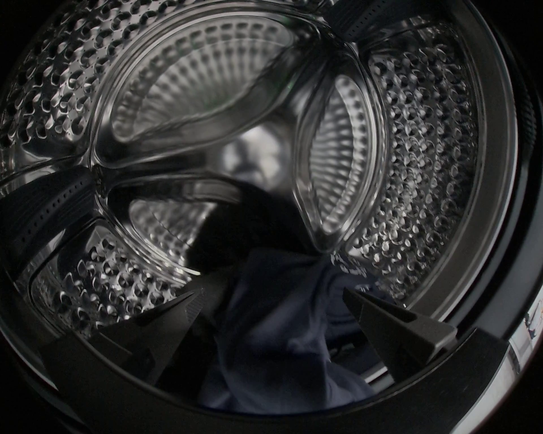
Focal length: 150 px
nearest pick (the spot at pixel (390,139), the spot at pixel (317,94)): the spot at pixel (317,94)
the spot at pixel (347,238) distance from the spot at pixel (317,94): 10.8 inches
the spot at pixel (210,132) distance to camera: 5.7 inches
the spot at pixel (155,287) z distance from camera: 7.4 inches
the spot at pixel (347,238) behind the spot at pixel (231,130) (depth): 5.8 inches
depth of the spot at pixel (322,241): 10.6 inches
